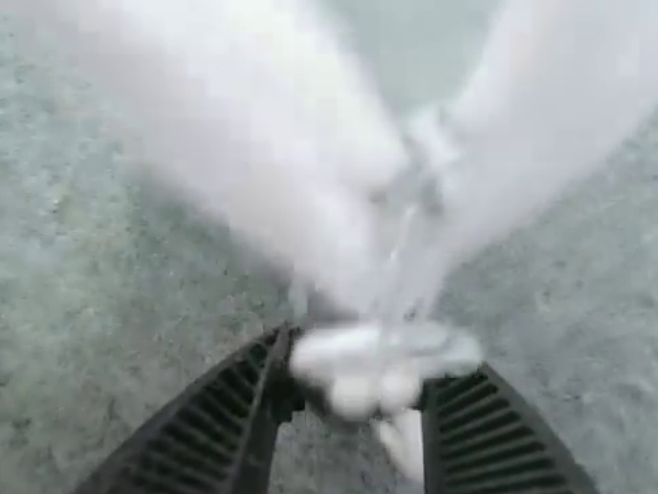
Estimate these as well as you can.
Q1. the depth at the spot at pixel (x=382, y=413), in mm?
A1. Approximately 116 millimeters.

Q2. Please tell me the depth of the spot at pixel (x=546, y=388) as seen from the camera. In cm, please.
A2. 21.2 centimeters, roughly.

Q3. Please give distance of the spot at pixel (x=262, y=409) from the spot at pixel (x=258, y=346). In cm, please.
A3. Just about 1.7 centimeters.

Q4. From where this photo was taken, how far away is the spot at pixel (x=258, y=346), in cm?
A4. That's 12.6 centimeters.

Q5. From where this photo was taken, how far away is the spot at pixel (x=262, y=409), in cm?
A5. Estimated at 11.2 centimeters.

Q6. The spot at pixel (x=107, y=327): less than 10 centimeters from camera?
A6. no

